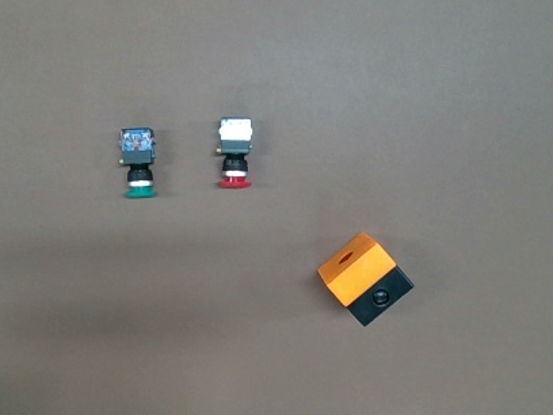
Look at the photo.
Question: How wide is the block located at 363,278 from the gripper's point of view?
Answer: 7.2 centimeters

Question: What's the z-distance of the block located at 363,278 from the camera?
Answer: 56.6 centimeters

